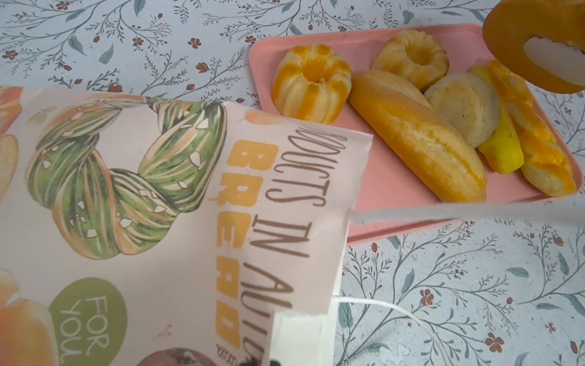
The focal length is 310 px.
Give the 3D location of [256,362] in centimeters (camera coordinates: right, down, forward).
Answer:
(-1.1, 5.0, 9.1)

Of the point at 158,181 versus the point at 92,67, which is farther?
the point at 92,67

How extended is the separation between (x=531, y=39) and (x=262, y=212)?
1.102 feet

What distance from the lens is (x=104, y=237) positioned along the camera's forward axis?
12.8cm

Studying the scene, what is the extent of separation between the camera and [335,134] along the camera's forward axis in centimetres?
14.8

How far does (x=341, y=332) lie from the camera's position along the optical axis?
0.296 m

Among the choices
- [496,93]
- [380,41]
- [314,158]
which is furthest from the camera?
[380,41]

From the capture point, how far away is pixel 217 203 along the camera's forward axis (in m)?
0.129

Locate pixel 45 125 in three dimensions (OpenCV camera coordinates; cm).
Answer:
(-13.3, -2.9, 15.7)

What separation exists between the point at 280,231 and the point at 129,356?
6.9 centimetres

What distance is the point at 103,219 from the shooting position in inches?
5.17

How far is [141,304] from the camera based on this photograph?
11.5 centimetres

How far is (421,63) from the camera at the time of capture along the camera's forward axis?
0.427m

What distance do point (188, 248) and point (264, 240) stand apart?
0.033 meters

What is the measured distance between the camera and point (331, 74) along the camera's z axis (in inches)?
14.58

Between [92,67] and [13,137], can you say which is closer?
[13,137]

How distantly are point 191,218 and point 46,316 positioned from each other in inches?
2.65

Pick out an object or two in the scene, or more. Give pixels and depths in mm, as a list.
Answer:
- paper bag [80, 213]: 132 mm
- round bun [526, 19]: 321 mm
- pink tray [384, 179]: 377 mm
